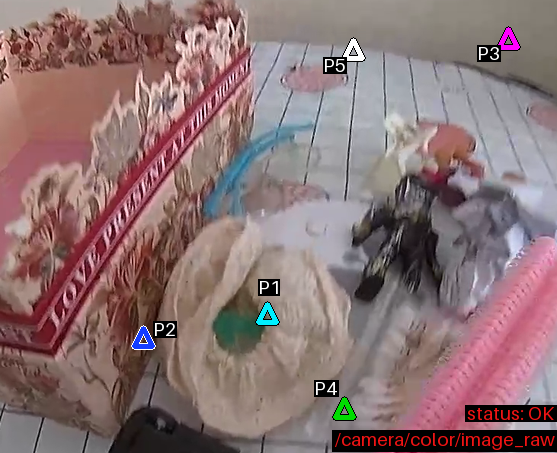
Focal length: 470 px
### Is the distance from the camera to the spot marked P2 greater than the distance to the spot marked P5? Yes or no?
no

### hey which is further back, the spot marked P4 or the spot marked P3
the spot marked P3

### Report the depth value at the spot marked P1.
30.9 cm

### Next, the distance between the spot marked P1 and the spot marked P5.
53.2 cm

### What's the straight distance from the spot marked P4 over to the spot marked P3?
61.6 cm

